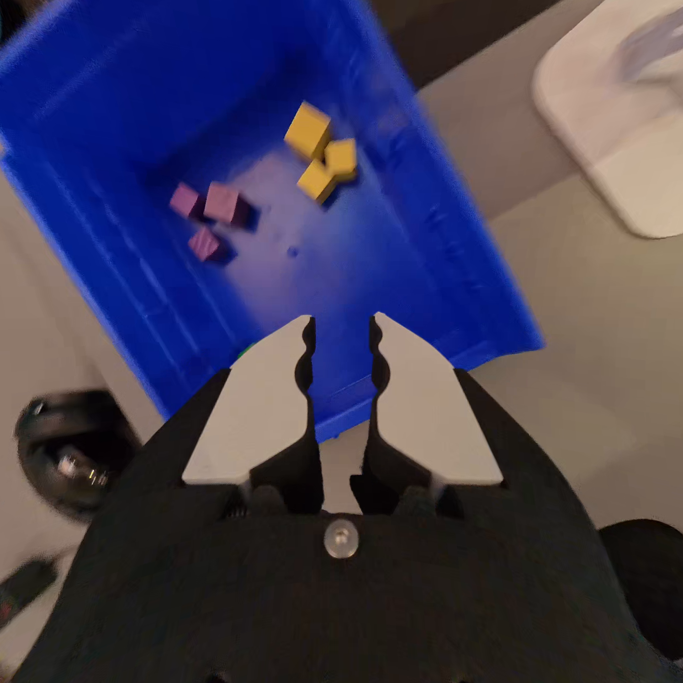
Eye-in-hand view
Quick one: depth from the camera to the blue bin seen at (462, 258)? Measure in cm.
Roughly 17.4 centimetres from the viewpoint.
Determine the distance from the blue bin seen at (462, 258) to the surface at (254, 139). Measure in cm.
That's roughly 20.2 centimetres.
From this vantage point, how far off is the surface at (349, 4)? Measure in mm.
The depth is 137 millimetres.
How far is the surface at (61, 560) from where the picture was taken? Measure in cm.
Close to 40.2 centimetres.
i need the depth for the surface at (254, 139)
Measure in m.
0.242 metres or so.
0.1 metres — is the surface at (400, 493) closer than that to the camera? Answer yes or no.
yes
